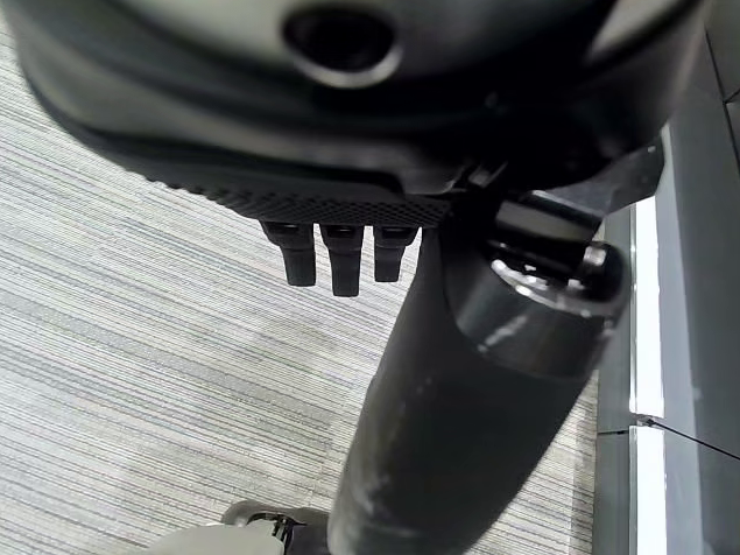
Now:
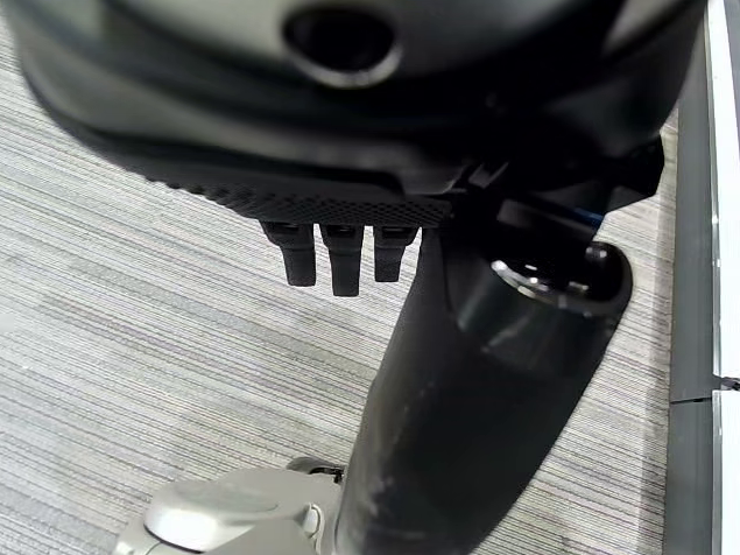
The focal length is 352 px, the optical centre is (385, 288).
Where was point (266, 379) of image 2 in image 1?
[207, 422]
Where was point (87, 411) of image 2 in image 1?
[11, 458]
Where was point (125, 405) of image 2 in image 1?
[52, 452]
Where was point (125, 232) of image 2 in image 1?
[60, 266]
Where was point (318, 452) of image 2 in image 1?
[260, 497]
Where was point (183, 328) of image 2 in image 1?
[119, 368]
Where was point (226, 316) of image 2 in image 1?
[167, 356]
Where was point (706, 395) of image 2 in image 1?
[626, 429]
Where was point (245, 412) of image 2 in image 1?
[183, 457]
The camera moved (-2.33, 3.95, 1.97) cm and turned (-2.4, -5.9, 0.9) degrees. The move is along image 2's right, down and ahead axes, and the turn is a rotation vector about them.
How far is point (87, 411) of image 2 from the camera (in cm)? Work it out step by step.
In image 1: (11, 458)
Lens distortion: too large to triangulate
Depth ~ 48.1 cm
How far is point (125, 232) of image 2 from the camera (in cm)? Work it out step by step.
In image 1: (60, 266)
Lens distortion: small
Without the rotation = (60, 266) rotated by (2.4, 5.9, -0.9) degrees = (120, 258)
Parallax in y = 258 - 232 = 26 px
Pixels from centre = 258 - 288 = -30 px
Depth = (focal length * move down - pixels from centre * move ahead) / parallax = (352 * 3.95 - (-30) * 1.97) / 26 = (1390.4 - (-59.1)) / 26 = 1449.5 / 26 = 55.8 cm
